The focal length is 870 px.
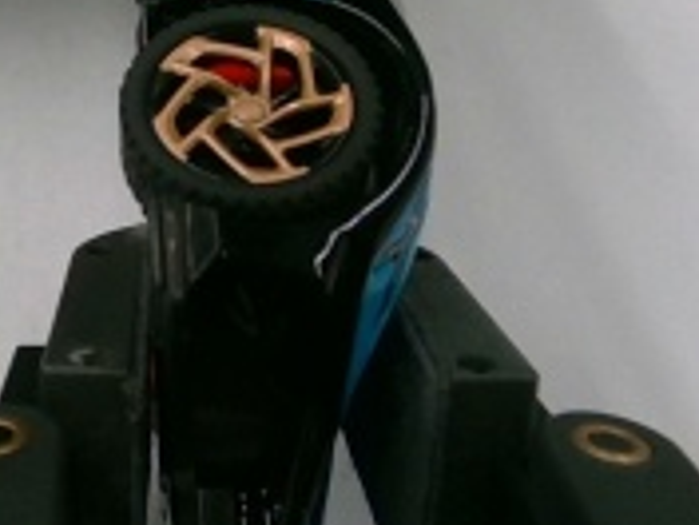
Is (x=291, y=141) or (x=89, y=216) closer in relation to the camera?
(x=291, y=141)

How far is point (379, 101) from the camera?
0.068 metres

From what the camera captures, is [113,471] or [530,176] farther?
[530,176]

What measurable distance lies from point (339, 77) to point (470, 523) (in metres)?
0.038

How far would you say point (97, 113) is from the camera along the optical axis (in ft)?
0.501

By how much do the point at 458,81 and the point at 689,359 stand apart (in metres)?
0.062

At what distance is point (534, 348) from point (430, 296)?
0.207 ft

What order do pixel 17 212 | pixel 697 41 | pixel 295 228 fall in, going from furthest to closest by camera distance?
1. pixel 697 41
2. pixel 17 212
3. pixel 295 228

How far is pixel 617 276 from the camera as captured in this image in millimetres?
152

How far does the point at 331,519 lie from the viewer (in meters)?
0.119

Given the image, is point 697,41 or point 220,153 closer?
point 220,153

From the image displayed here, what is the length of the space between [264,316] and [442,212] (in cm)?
8.9

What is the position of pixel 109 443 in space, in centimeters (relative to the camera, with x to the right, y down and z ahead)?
(-1.9, 1.4, 6.7)

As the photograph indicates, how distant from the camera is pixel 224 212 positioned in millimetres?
61

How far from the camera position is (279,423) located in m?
0.075

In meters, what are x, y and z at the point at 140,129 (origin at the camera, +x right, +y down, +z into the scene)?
(-0.016, -0.010, 0.063)

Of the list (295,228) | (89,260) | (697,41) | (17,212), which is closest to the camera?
(295,228)

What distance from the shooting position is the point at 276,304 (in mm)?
68

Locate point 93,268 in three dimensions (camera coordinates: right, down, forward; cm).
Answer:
(-2.5, 0.1, 8.3)

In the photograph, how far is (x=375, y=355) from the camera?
0.280 feet

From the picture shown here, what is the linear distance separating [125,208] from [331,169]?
3.49 inches

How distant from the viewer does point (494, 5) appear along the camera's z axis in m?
0.181
